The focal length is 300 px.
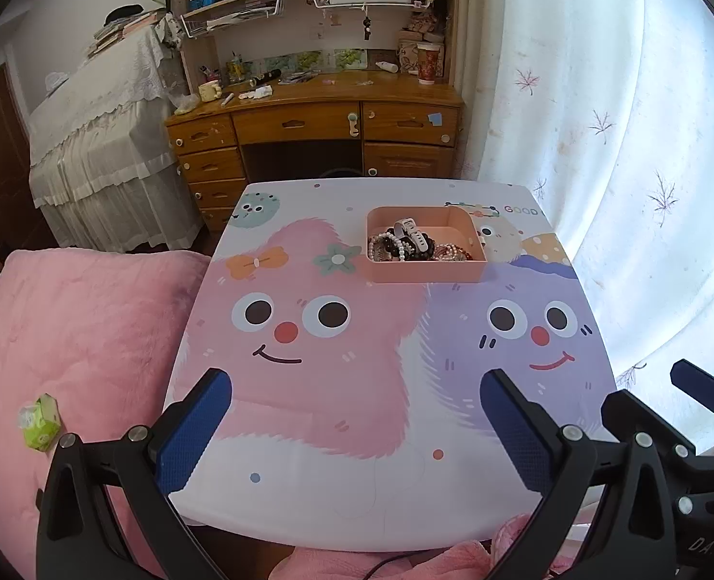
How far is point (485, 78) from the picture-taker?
0.592 metres

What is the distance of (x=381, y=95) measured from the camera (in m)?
0.835

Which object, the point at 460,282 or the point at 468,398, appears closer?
the point at 468,398

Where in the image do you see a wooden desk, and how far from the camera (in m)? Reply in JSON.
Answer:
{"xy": [317, 117], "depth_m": 0.915}

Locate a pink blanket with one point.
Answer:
[85, 324]

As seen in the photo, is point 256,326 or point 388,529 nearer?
point 388,529

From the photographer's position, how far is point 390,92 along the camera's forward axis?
2.813ft

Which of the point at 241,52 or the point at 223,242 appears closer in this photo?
the point at 223,242

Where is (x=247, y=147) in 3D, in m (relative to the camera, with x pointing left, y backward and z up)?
(0.454, -1.064, 0.586)

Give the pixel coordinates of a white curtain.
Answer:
(654, 170)

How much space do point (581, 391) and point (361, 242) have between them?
435 millimetres

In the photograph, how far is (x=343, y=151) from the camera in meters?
1.160

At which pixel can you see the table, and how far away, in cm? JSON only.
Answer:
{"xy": [317, 483], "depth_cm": 28.5}

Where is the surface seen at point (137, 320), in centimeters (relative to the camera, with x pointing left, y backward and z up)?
(53.9, -58.0, -8.0)

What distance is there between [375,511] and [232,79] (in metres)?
1.729

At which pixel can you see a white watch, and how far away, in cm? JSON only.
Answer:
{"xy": [415, 233], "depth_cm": 43.9}

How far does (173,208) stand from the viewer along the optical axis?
1.226m

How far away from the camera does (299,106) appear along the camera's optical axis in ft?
2.895

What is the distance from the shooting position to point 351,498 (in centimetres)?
27.3

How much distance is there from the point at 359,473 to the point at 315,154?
1.334 meters

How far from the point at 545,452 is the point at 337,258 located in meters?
0.443

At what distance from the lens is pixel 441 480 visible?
27.9 cm
